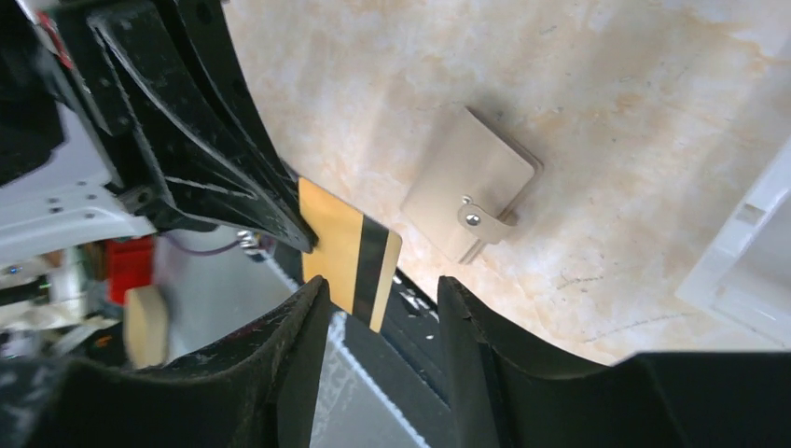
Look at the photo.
The breadth of the holder at x=467, y=187 is about 9.1 centimeters.
From the camera's viewpoint, the farther of the table at x=607, y=112 and the holder at x=467, y=187 is the holder.
